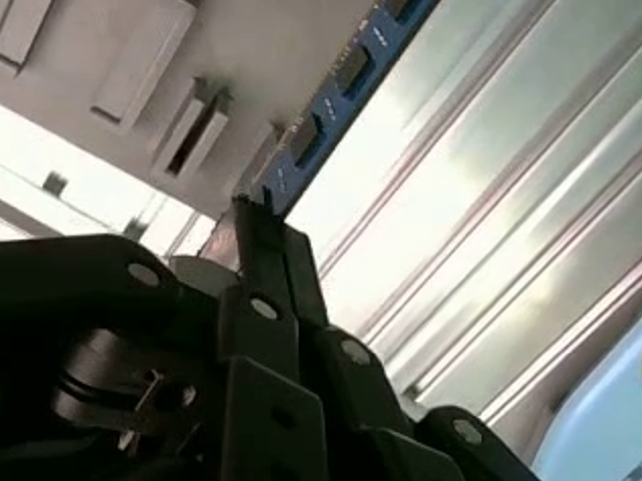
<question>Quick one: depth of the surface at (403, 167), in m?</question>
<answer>0.347 meters</answer>
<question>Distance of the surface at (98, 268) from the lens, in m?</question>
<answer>0.105 meters</answer>
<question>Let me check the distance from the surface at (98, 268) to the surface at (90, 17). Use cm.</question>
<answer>22.1 centimeters</answer>
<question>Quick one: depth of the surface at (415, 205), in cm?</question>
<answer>35.5 centimeters</answer>
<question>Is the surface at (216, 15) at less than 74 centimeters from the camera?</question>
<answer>yep</answer>
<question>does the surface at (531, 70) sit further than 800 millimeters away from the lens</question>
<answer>nope</answer>
